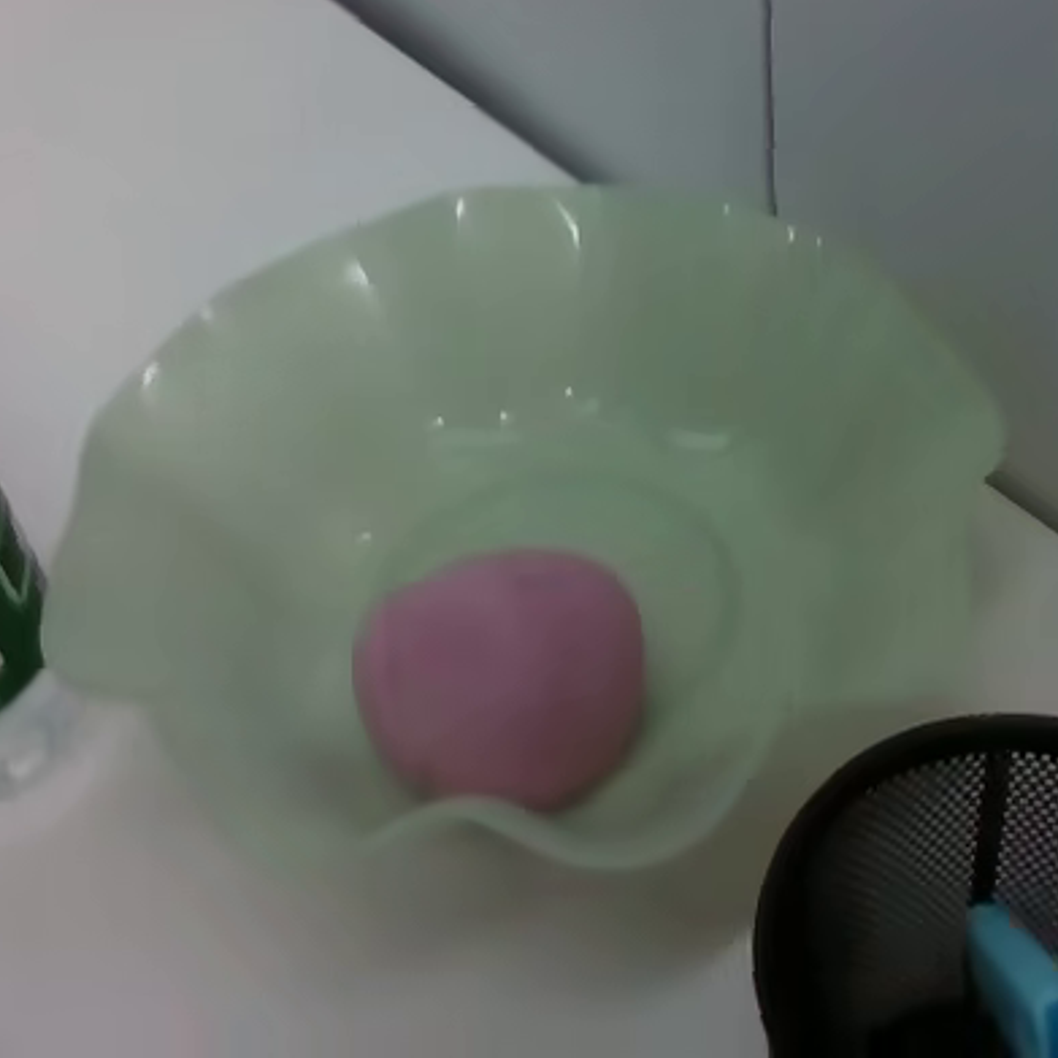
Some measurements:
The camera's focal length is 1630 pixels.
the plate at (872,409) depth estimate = 418 mm
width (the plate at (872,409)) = 210 mm
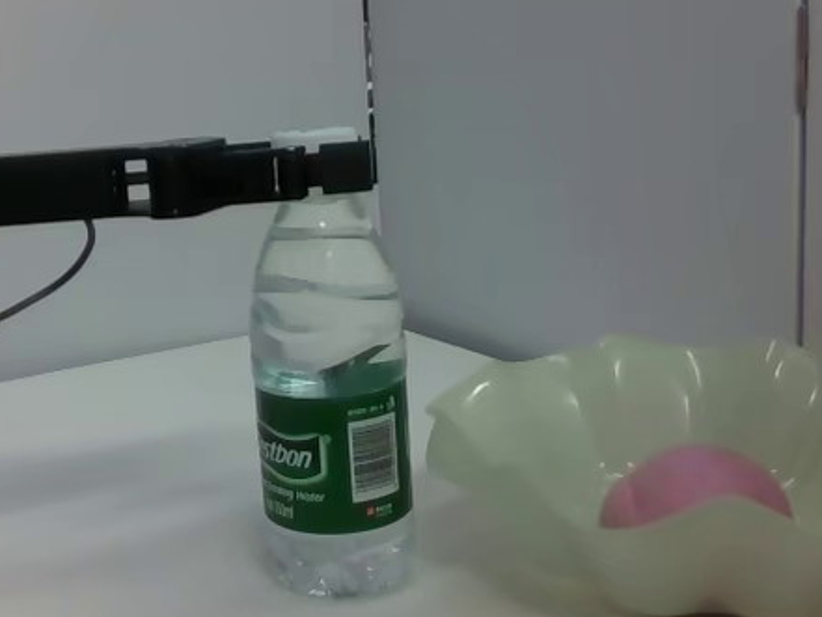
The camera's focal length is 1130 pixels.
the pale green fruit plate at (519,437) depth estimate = 502 mm
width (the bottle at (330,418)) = 57 mm
